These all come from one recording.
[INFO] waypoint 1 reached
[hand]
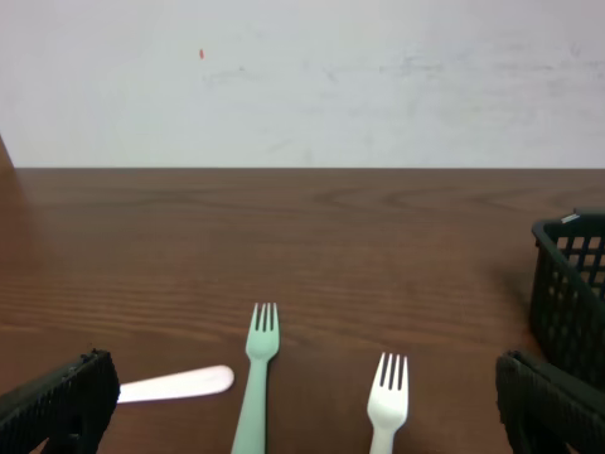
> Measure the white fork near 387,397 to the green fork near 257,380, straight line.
~9.1 centimeters
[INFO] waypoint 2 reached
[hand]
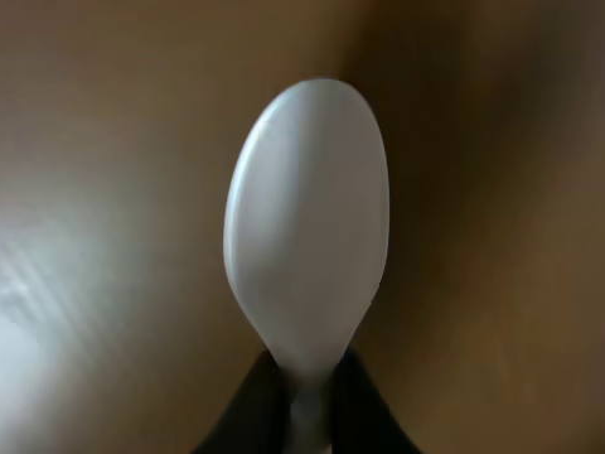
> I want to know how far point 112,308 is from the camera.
~20.5 centimeters
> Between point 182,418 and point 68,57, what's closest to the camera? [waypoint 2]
point 68,57
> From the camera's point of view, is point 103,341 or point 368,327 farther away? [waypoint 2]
point 368,327
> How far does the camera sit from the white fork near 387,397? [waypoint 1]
~27.5 centimeters
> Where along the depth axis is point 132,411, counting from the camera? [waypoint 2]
~21.5 centimeters
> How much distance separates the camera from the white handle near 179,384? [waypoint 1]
~28.9 centimeters
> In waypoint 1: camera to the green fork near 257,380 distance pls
~29.1 centimeters
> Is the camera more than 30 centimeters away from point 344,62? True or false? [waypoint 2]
false
